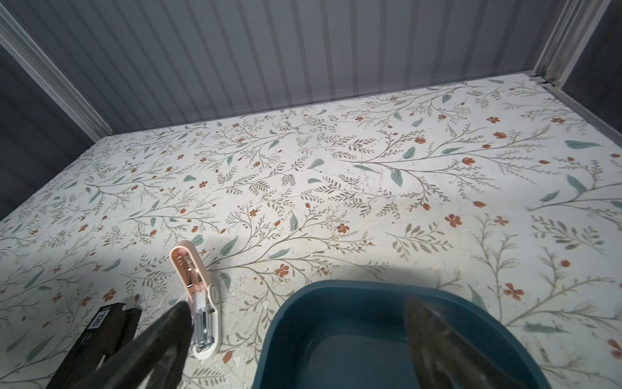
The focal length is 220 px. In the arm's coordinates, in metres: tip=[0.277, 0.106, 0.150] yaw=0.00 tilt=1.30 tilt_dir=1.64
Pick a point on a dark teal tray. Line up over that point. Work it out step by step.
Dark teal tray: at (335, 336)
Spot straight below the gripper: (332, 375)
Error right in the image: about 0.006 m
Error up in the image: about 0.026 m
Image right, in the arm's axes = (cos(yaw), sin(yaw)) = (cos(0.00), sin(0.00)) = (1.000, 0.000)
Image up, in the arm's axes = (-sin(yaw), cos(yaw)) = (0.000, 1.000)
Move = error right * image right + error up * image up = 0.006 * (1.000, 0.000) + 0.026 * (0.000, 1.000) = (0.006, 0.026) m
Target = tip + move = (0.277, 0.106) + (0.006, 0.026) = (0.283, 0.132) m
Length of the move = sqrt(0.006^2 + 0.026^2) = 0.027 m
Lined up already (within 0.02 m)? 0.027 >= 0.02, so no
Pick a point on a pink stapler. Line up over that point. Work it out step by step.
Pink stapler: at (201, 289)
Spot straight below the gripper: (332, 375)
Error right in the image: about -0.138 m
Error up in the image: about 0.075 m
Image right, in the arm's axes = (cos(yaw), sin(yaw)) = (cos(0.00), sin(0.00)) = (1.000, 0.000)
Image up, in the arm's axes = (-sin(yaw), cos(yaw)) = (0.000, 1.000)
Move = error right * image right + error up * image up = -0.138 * (1.000, 0.000) + 0.075 * (0.000, 1.000) = (-0.138, 0.075) m
Target = tip + move = (0.277, 0.106) + (-0.138, 0.075) = (0.139, 0.181) m
Length of the move = sqrt((-0.138)^2 + 0.075^2) = 0.157 m
Lined up already (within 0.02 m)? 0.157 >= 0.02, so no
